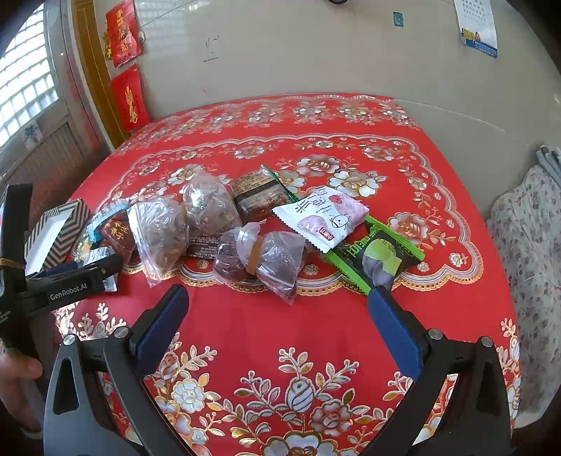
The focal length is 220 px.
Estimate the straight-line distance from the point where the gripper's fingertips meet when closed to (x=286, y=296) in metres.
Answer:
0.020

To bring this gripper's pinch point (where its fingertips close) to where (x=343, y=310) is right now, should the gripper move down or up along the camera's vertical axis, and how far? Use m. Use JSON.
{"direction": "down", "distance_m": 0.024}

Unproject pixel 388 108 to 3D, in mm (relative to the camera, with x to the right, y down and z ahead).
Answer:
(269, -296, 416)

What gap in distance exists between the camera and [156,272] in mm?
174

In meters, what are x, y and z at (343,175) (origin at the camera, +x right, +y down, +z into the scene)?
(0.081, -0.066, 0.253)

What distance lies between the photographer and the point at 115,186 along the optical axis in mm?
335

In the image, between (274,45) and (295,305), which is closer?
(295,305)

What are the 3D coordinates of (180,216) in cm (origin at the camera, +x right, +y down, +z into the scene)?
(-8.8, -1.2, 18.1)

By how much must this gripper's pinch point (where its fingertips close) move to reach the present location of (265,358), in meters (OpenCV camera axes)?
(-0.010, 0.054, 0.003)

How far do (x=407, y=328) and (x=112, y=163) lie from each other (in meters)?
0.650

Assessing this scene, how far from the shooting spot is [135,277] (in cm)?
19.0

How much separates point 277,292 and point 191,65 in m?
0.711

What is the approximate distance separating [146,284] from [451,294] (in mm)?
285

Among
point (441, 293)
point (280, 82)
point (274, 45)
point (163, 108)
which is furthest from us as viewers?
point (163, 108)

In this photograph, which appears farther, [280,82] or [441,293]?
[280,82]

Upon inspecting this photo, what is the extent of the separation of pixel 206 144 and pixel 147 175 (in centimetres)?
12.4

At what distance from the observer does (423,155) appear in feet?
0.877

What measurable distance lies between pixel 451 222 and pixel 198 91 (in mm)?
732

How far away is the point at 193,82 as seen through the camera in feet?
1.766

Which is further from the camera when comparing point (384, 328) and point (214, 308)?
point (214, 308)

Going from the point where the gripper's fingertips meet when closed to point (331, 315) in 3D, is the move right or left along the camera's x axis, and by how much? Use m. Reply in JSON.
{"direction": "right", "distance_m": 0.039}

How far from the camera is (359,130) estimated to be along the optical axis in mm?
334

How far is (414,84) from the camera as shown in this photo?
0.435m

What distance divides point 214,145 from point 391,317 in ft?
1.236

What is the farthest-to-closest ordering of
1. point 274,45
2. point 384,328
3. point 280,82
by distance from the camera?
point 280,82 → point 274,45 → point 384,328

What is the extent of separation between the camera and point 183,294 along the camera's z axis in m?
0.105

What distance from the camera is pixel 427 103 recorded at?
462 mm
